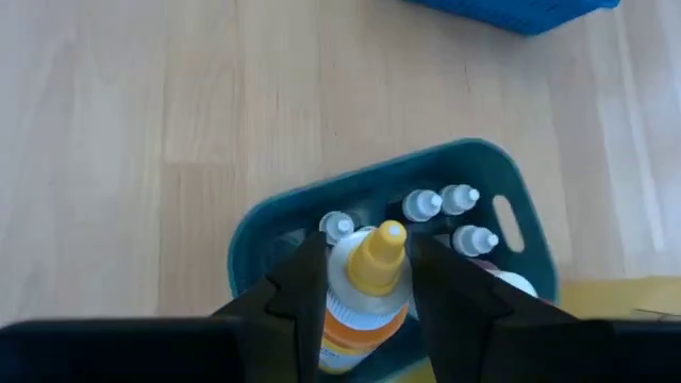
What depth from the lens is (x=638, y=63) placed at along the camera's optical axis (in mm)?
305

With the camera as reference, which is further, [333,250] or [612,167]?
[612,167]

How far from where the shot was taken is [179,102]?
0.676 ft

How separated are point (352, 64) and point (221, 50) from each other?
0.09 m

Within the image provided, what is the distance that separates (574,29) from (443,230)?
0.23 metres

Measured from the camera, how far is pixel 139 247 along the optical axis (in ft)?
0.62

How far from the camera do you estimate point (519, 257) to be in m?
0.20

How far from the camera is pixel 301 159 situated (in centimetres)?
21.9

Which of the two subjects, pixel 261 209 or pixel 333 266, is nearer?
pixel 333 266

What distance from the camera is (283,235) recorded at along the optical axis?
0.663 ft

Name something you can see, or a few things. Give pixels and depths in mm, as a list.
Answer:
- grey-blue tray (266,239): 197 mm
- upright orange bottle (366,293): 97 mm

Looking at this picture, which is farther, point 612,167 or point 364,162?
point 612,167

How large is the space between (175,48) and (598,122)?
324 millimetres

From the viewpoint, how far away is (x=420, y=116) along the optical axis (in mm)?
244

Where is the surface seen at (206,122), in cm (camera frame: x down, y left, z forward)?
(-4.1, 7.9, 20.8)

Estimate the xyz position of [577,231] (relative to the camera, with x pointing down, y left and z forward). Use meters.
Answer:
(0.031, -0.181, 0.261)

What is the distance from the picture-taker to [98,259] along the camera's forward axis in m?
0.18

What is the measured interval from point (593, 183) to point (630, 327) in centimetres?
29.2
